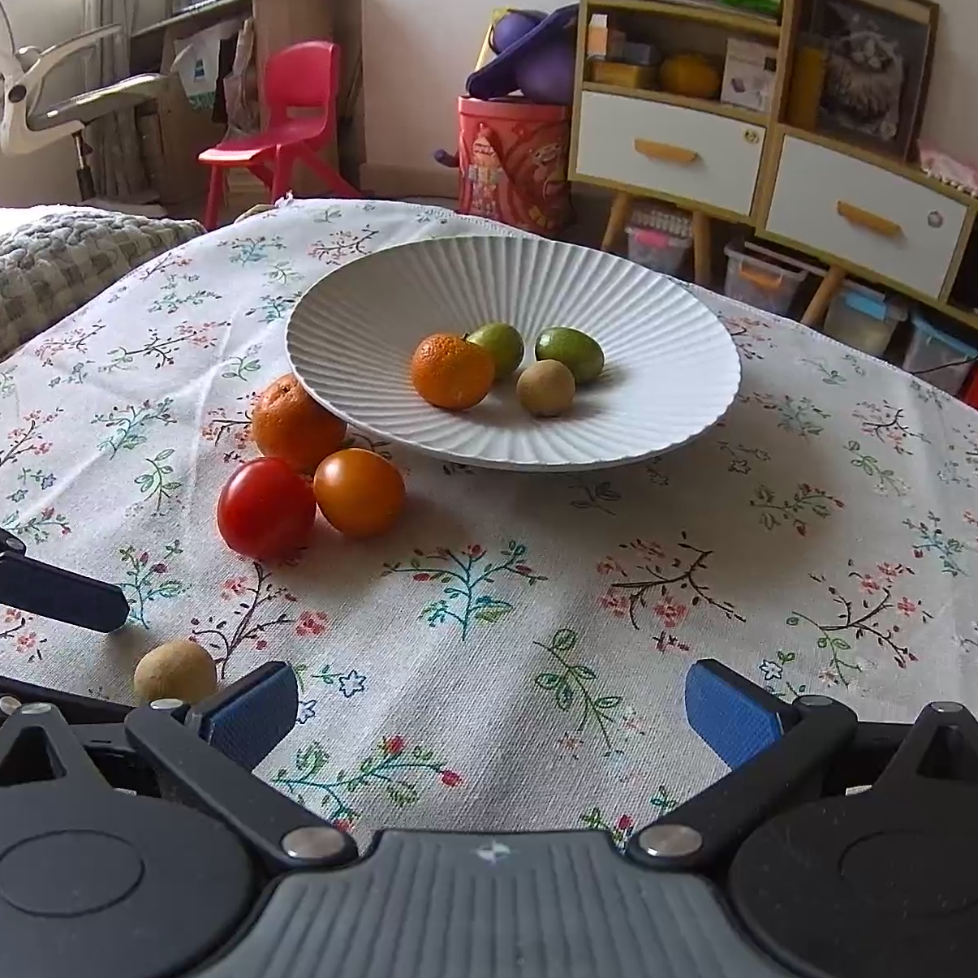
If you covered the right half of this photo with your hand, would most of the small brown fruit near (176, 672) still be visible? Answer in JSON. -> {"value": "yes"}
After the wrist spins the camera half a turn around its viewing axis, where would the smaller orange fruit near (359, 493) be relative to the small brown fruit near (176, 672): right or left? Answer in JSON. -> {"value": "left"}
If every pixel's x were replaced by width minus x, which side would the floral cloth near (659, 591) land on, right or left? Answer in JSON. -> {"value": "left"}
